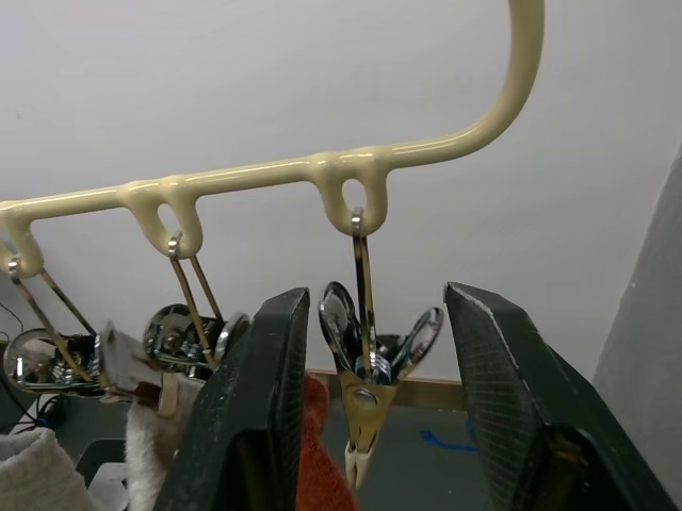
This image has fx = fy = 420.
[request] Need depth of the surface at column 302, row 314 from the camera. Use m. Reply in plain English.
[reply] The surface at column 302, row 314 appears at a camera distance of 0.093 m.
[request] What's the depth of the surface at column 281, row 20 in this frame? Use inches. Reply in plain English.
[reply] The surface at column 281, row 20 lies at roughly 23.7 in from the camera.
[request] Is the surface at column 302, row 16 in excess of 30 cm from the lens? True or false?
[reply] True.
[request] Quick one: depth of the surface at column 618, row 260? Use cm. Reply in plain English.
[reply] Seen from the camera, the surface at column 618, row 260 lies at a depth of 72.9 cm.
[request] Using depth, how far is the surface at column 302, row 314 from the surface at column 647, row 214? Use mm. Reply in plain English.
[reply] The surface at column 302, row 314 and the surface at column 647, row 214 are 777 mm apart.
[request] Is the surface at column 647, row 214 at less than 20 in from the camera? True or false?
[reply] False.
